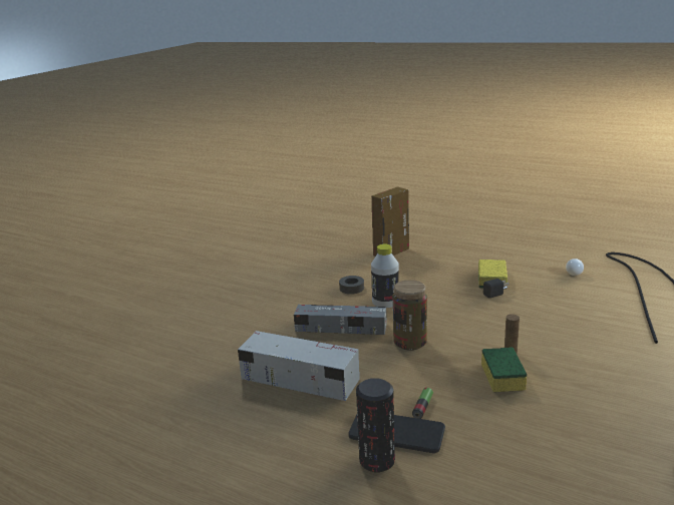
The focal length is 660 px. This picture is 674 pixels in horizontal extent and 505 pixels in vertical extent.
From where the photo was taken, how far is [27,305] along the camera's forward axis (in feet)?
5.017

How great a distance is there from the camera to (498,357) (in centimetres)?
117.6

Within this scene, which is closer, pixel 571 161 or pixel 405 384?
pixel 405 384

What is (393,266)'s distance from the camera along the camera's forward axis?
140.2cm

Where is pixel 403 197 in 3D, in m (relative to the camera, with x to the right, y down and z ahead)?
(0.165, -0.135, 1.645)

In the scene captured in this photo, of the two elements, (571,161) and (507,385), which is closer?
(507,385)

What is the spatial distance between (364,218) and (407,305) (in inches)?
28.69

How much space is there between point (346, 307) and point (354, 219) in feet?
1.977

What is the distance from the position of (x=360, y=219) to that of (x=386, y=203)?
31.8cm

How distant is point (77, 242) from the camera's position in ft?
6.143

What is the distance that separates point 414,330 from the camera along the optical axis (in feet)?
4.098

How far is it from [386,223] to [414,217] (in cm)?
30.5

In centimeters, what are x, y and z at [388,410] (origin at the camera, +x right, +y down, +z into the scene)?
(7.3, 22.2, 93.4)

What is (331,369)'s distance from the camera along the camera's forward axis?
111.9 centimetres

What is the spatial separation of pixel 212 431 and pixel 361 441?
0.874ft

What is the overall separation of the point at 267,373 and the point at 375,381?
0.950ft

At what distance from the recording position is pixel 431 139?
2713mm

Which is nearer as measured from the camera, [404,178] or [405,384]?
[405,384]

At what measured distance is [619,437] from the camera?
1021 mm

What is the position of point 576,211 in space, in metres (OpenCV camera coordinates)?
(0.675, -0.115, 1.892)

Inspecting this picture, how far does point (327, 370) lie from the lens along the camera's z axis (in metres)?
1.124
